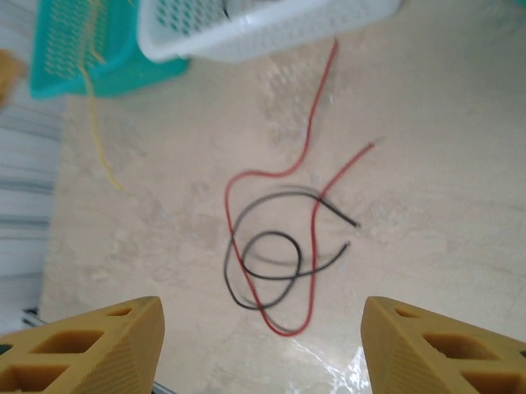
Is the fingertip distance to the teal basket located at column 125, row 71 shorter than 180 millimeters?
No
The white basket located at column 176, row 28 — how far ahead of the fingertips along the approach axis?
I'd say 12.4 inches.
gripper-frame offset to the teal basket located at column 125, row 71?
Move 6.6 inches to the left, 1.2 inches up and 13.3 inches forward.
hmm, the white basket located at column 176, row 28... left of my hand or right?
Left.
